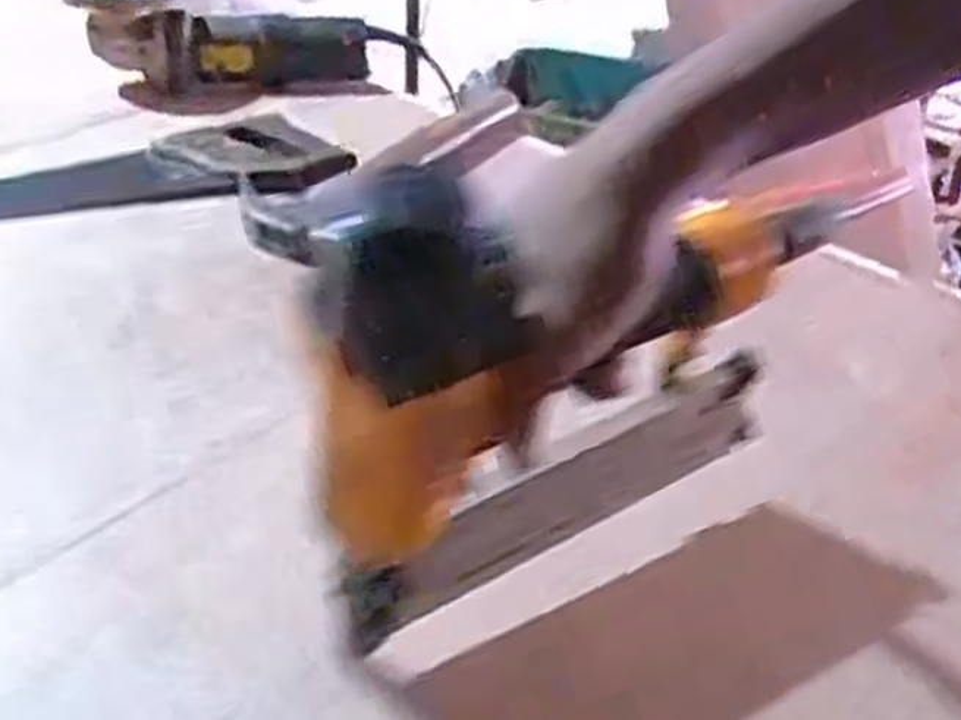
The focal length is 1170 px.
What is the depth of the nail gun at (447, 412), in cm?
48.8
